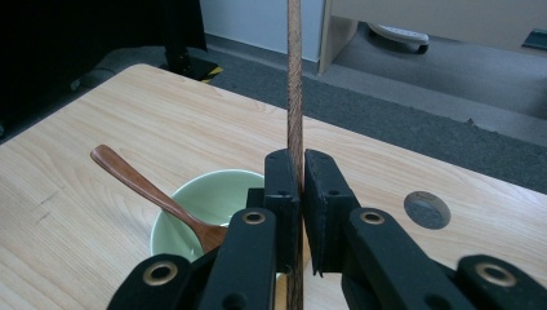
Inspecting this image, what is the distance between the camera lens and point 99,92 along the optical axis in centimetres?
48.1

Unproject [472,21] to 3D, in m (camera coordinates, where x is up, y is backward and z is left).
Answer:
(0.518, -1.080, -0.779)

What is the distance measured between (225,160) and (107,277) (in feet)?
0.588

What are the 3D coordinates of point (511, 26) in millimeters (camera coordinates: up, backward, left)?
(475, -1033, -886)

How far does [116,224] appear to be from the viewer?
31.2 cm

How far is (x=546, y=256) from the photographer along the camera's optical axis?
280 mm

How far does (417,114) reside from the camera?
132.1 centimetres

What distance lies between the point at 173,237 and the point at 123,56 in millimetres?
1689

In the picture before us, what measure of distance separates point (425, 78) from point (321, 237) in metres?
1.713

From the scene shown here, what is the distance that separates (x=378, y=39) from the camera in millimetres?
1815

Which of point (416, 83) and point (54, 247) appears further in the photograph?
point (416, 83)

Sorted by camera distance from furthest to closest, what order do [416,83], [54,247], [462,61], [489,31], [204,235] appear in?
1. [462,61]
2. [416,83]
3. [489,31]
4. [54,247]
5. [204,235]

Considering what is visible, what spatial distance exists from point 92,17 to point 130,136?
108.7 cm

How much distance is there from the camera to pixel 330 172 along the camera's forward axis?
0.086m

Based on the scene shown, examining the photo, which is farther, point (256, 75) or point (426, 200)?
point (256, 75)

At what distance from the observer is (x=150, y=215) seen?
0.319 metres

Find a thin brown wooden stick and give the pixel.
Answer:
(294, 78)

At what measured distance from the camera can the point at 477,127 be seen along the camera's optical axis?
1.254 m
